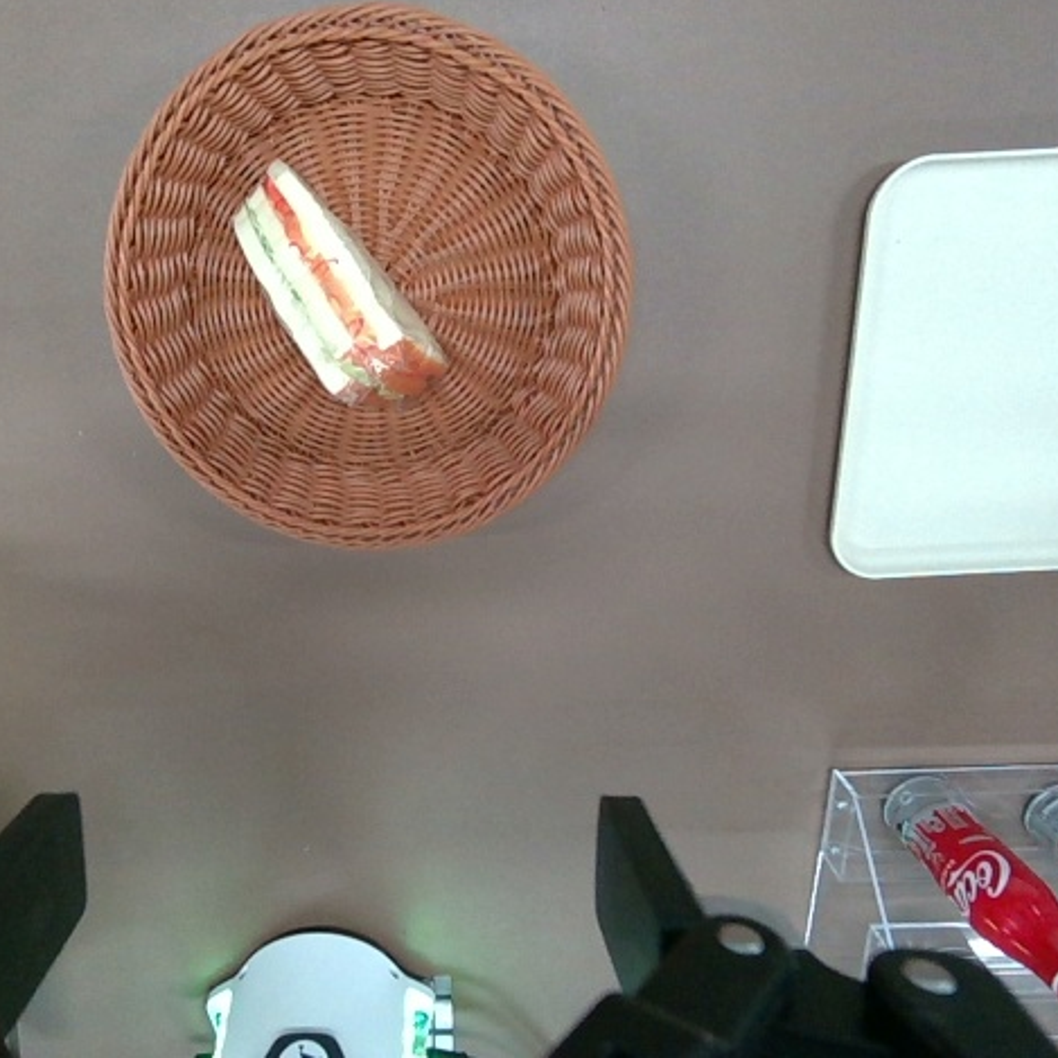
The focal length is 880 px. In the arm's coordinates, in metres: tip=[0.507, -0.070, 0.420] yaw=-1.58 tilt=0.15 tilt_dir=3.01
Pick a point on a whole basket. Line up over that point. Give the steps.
Whole basket: pixel (463, 168)
Spot straight below the gripper: (400, 413)
Gap right in the image ≈ 0.038 m
Gap up in the image ≈ 0.142 m
Image right, in the arm's axes = (cos(yaw), sin(yaw)) = (cos(-1.58), sin(-1.58)) = (-0.009, -1.000)
Image up, in the arm's axes = (-sin(yaw), cos(yaw)) = (1.000, -0.009)
Move = gap right × image right + gap up × image up = 0.038 × (-0.009, -1.000) + 0.142 × (1.000, -0.009) = (0.142, -0.039) m
New position = tip + move = (0.507, -0.070) + (0.142, -0.039) = (0.649, -0.109) m
Distance to move = √(0.142² + (-0.039)²) = 0.147 m
Lined up before the move (within 0.02 m)? 0.147 ≥ 0.02, so no
